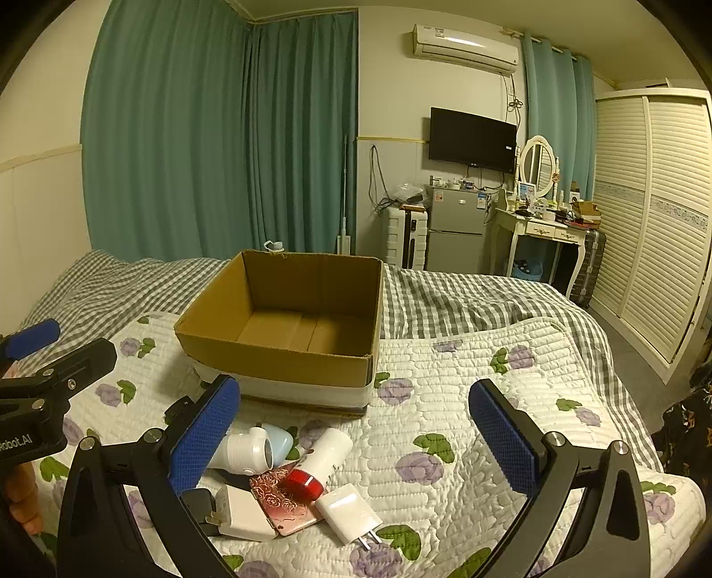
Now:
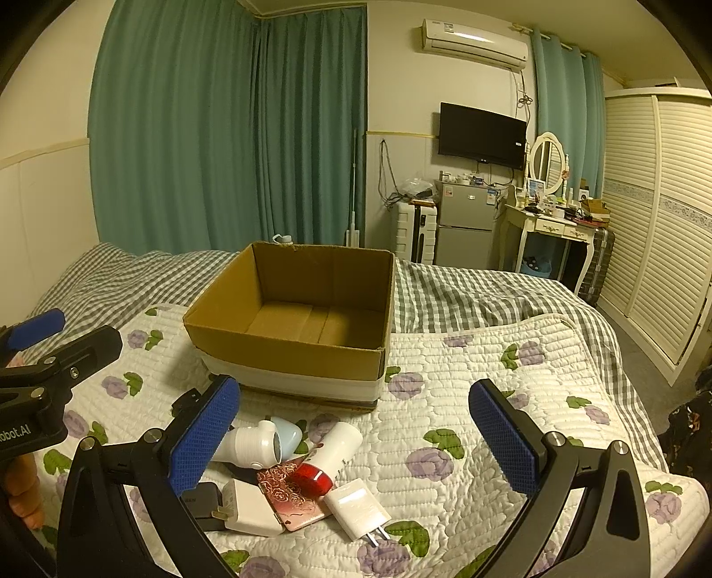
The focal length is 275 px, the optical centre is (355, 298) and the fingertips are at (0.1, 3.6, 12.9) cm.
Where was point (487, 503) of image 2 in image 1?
[477, 507]
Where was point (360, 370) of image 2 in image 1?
[348, 377]
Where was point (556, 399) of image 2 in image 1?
[546, 402]
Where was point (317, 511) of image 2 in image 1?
[309, 516]
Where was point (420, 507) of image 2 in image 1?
[411, 511]
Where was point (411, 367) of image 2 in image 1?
[401, 373]
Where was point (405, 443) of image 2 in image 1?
[395, 448]
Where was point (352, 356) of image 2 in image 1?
[341, 363]
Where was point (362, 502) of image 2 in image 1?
[354, 507]
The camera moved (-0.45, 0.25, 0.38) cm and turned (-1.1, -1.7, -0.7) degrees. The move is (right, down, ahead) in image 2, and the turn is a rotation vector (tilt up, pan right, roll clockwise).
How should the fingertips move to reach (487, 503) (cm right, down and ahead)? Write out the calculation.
Same point in image 1: (477, 507)
Lens distortion: too large to triangulate
Estimated depth ≈ 17.7 cm
Right of the camera ≈ 12.1 cm
Down from the camera ≈ 18.8 cm
From the fingertips = (right, down, depth) − fingertips = (12.1, 18.8, 17.7) − (0.1, 3.6, 12.9) = (12.0, 15.2, 4.8) cm
Would the fingertips close on that exact spot? no
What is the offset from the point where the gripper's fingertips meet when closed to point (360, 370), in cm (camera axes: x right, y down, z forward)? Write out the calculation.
Same point in image 1: (348, 377)
Lens distortion: small
Without the rotation = (348, 377) rotated by (1.1, 1.7, 0.7) degrees = (355, 371)
Parallax in x = 355 − 360 = -5 px, too small to triangulate
Estimated depth ≈ 25.3 cm
Right of the camera ≈ 0.4 cm
Down from the camera ≈ 6.8 cm
From the fingertips = (right, down, depth) − fingertips = (0.4, 6.8, 25.3) − (0.1, 3.6, 12.9) = (0.3, 3.2, 12.4) cm
Would the fingertips close on that exact spot? no
